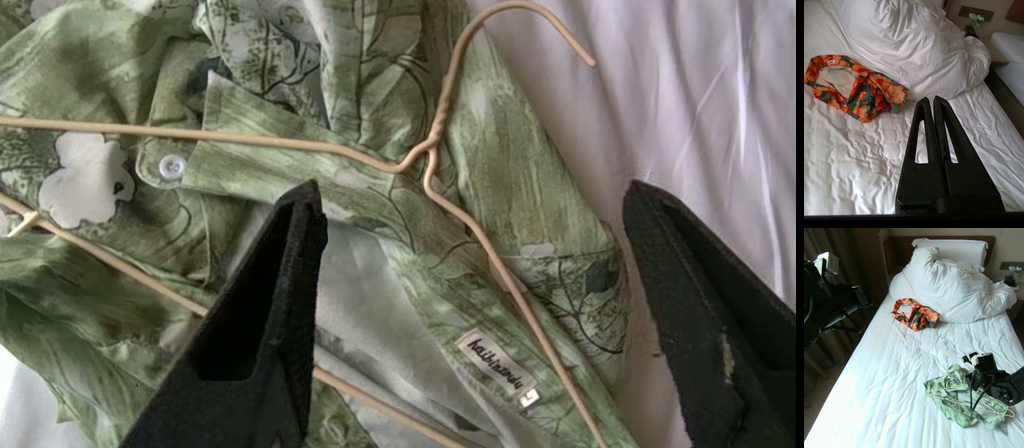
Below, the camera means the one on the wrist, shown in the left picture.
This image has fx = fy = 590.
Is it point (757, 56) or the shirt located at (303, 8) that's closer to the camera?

The shirt located at (303, 8).

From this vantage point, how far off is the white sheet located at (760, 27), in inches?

15.2 inches.

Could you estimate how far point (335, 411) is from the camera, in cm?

29.4 centimeters.

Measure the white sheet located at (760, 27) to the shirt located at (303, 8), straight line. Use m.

0.319 meters.

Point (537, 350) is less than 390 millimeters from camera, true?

Yep.

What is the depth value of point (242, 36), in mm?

265 millimeters.

